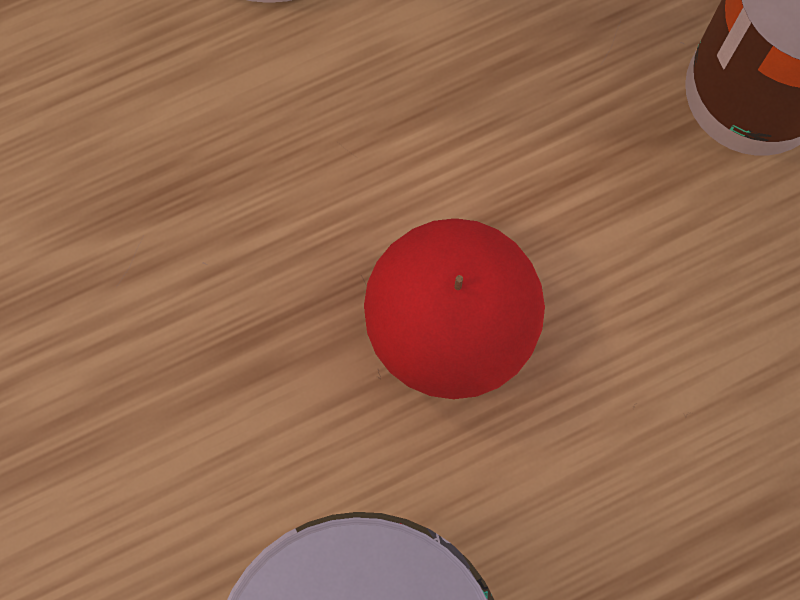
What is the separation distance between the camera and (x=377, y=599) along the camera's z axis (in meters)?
0.328

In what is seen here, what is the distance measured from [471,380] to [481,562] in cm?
7.5

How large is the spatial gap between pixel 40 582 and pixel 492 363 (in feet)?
0.613

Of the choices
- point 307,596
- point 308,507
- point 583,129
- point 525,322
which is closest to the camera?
point 307,596

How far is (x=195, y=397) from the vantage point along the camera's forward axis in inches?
19.36

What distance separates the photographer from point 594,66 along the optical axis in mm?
528

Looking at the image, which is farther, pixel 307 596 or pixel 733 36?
pixel 733 36

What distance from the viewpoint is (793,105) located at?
469 millimetres

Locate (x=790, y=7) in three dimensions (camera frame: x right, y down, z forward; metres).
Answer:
(0.128, -0.096, 0.420)

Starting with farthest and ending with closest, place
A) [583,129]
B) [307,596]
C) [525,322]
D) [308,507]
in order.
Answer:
[583,129] > [308,507] > [525,322] > [307,596]

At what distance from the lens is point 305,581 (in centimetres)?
32.9

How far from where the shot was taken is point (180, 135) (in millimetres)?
519

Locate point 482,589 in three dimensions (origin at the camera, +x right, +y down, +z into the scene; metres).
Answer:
(0.022, 0.078, 0.347)

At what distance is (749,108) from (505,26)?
0.109m

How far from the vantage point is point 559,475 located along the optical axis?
48.5 cm

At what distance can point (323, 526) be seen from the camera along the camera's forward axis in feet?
1.094

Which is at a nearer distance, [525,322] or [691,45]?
[525,322]

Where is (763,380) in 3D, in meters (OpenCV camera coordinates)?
(0.140, 0.031, 0.494)

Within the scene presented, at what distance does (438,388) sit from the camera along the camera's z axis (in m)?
0.454

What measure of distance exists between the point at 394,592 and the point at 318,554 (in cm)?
2.2

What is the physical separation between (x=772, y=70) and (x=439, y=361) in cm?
15.6

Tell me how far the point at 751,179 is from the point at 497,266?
134mm
